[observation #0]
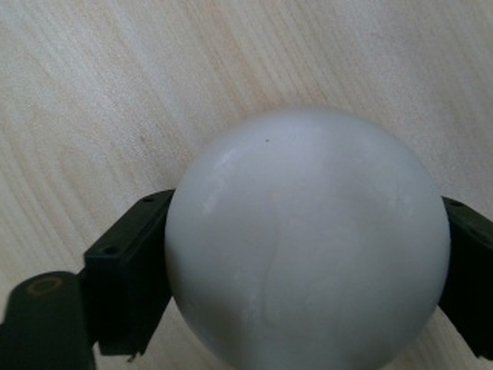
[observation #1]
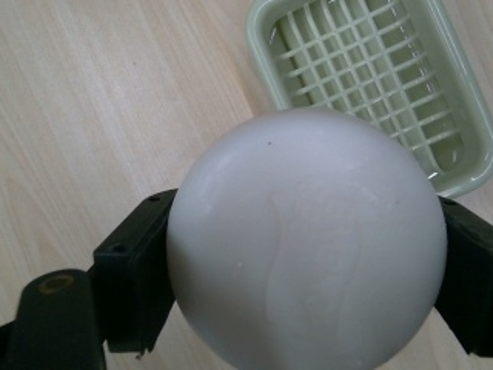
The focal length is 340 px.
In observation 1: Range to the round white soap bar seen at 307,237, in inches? It's 2.6 inches away.
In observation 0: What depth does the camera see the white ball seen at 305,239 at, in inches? Around 2.6 inches.
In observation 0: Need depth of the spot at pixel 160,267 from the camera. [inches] Looks like 3.2 inches.
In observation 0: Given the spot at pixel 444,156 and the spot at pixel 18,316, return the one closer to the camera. The spot at pixel 18,316 is the nearer one.
